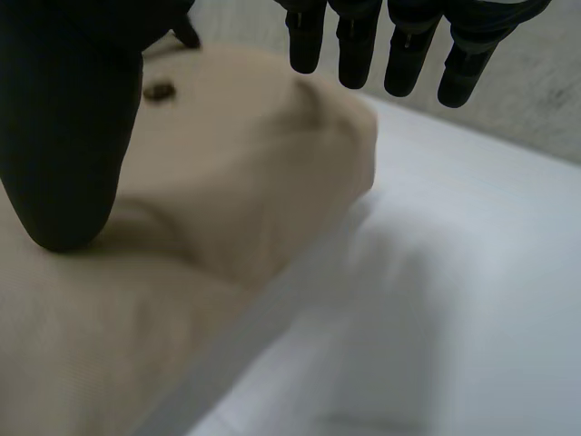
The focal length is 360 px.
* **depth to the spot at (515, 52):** 475 millimeters
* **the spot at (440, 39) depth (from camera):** 528 millimeters
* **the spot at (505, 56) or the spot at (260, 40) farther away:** The spot at (260, 40)
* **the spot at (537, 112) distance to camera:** 481 millimeters
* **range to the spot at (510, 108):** 499 millimeters
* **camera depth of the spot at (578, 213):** 330 millimeters
